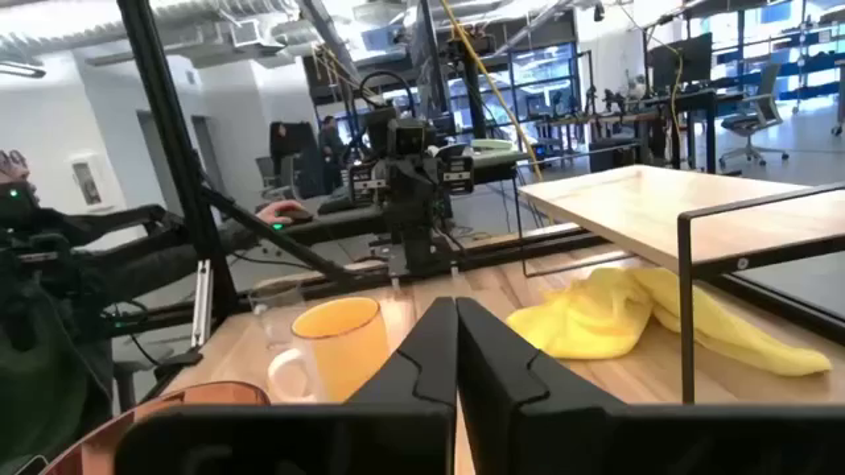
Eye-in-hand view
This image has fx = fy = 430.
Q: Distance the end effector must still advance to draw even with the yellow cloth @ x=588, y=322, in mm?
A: 328 millimeters.
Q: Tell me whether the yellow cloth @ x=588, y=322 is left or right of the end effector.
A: Right.
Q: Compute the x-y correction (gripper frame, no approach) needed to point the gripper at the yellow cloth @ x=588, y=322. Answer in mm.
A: 181 millimeters to the right, 204 millimeters down.
